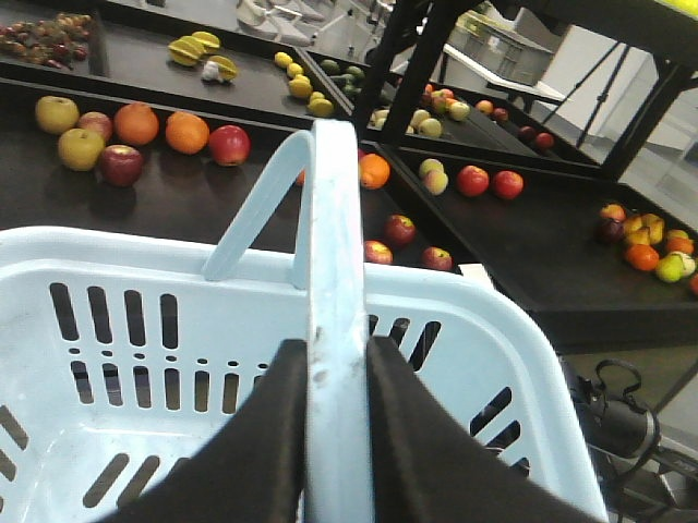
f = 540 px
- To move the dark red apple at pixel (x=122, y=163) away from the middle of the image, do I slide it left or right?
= left
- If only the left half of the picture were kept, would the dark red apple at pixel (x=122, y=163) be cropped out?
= no
